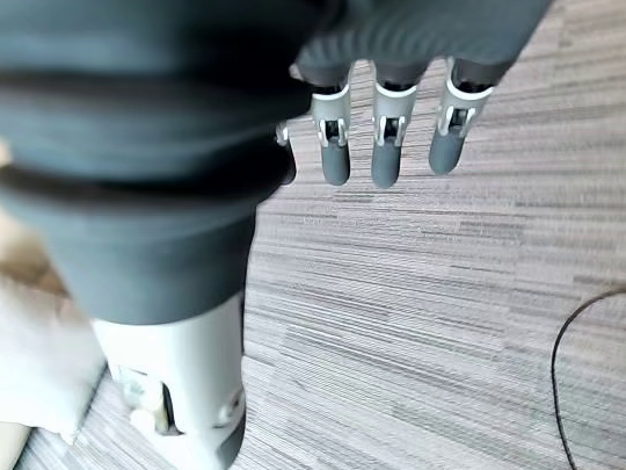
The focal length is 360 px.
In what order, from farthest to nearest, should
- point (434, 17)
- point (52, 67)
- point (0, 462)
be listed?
point (0, 462)
point (434, 17)
point (52, 67)

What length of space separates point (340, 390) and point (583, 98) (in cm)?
72.9

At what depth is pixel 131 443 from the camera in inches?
38.48

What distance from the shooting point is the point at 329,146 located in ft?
0.604

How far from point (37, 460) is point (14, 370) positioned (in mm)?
433

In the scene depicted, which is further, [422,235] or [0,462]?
[0,462]

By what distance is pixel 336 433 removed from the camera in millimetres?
700

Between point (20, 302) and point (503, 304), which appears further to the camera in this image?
point (20, 302)

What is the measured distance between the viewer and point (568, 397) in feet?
1.750

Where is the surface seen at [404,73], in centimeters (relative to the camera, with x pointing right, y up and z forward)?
(2.7, 4.7, 11.0)

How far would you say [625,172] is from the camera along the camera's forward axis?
1.997 ft

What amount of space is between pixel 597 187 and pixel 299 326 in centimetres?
63.1

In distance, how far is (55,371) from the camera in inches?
41.10

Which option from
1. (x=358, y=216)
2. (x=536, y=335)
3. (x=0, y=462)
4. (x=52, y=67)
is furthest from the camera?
(x=0, y=462)

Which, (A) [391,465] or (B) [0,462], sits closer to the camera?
(A) [391,465]

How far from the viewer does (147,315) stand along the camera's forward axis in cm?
5.8

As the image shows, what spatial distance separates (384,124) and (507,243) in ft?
2.026

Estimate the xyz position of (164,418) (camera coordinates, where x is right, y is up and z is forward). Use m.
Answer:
(-0.030, -0.037, 0.072)

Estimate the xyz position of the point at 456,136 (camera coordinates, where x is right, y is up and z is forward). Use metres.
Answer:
(0.062, 0.042, 0.160)

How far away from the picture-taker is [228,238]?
0.058 meters

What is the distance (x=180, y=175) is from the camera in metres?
0.048

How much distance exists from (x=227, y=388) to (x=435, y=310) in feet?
2.219
